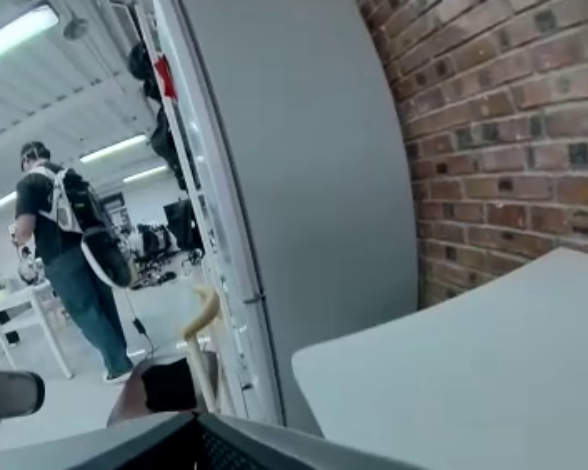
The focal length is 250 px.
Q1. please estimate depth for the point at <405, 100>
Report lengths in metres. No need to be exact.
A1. About 0.76 m.

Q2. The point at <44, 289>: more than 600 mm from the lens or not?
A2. yes

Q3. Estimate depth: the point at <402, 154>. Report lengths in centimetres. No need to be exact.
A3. 73 cm or so.

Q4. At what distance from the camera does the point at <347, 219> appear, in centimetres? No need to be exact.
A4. Maybe 68 cm.

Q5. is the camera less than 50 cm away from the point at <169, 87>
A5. no

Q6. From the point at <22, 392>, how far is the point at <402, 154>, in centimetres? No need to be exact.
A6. It's about 86 cm.

